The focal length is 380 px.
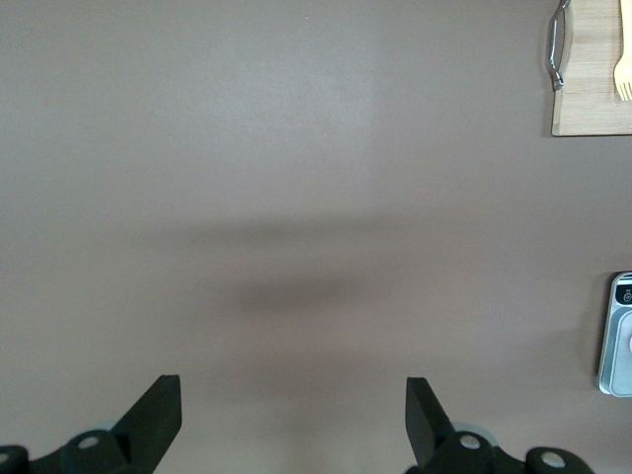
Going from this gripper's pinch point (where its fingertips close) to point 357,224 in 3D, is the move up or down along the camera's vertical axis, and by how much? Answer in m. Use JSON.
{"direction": "up", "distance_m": 0.085}

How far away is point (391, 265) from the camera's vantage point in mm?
547

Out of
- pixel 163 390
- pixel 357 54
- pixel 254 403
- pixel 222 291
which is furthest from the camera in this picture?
pixel 254 403

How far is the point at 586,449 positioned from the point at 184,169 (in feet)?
2.577

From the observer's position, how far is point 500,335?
0.584 metres

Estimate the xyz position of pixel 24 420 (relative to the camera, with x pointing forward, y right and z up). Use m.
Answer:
(0.562, -0.436, -0.264)

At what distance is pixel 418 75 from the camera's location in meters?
0.493

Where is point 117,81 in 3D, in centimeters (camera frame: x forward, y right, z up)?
(46.9, -25.0, 19.8)

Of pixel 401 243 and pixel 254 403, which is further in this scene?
pixel 254 403

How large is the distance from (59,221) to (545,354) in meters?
0.735

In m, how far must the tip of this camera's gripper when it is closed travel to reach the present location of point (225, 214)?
0.382

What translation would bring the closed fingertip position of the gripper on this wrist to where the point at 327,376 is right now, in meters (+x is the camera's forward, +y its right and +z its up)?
(0.415, 0.023, -0.143)

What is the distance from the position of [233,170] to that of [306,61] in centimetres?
16.6

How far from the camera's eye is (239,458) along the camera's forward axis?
0.601 metres

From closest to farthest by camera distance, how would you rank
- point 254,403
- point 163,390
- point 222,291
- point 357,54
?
1. point 163,390
2. point 357,54
3. point 222,291
4. point 254,403

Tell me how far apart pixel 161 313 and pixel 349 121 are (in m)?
0.370

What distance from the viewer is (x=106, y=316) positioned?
535 mm

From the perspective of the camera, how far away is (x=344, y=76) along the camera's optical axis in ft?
1.597

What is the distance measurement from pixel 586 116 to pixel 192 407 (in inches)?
27.43

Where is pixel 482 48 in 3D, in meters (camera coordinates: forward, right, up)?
(0.491, 0.211, 0.249)

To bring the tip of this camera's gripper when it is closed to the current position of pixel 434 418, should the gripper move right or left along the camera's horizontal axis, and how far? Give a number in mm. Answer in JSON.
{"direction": "right", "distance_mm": 46}

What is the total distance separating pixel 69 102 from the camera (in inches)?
18.54

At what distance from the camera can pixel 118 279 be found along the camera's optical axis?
1.721ft

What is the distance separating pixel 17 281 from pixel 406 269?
537mm

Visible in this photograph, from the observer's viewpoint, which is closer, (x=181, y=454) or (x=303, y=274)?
(x=303, y=274)

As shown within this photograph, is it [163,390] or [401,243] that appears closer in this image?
[163,390]

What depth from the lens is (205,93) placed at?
0.480 meters
